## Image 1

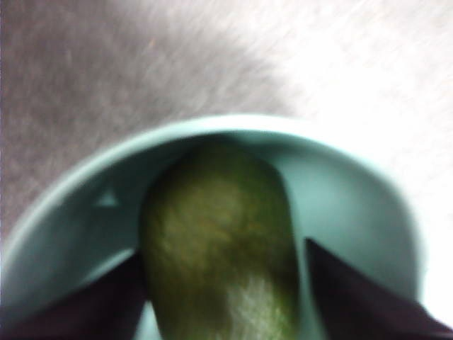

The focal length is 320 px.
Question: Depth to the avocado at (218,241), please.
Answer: 8.9 cm

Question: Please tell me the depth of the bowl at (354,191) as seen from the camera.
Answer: 15.8 cm

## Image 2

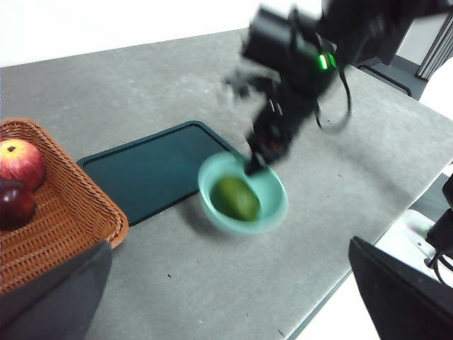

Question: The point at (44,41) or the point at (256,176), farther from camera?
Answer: the point at (44,41)

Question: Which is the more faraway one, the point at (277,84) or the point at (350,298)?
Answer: the point at (350,298)

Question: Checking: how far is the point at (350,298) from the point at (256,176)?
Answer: 21.9 cm

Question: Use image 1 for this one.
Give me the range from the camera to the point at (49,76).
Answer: 11.7 cm

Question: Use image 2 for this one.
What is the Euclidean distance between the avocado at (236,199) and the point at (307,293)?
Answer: 16.4 cm

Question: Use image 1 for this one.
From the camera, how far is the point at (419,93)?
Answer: 16.1 cm

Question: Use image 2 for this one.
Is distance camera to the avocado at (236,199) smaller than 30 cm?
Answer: nope

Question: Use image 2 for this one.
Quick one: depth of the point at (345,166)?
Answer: 67.5 cm

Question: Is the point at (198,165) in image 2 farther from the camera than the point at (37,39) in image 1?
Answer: yep

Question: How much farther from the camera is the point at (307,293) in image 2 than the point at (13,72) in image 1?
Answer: 33.6 cm

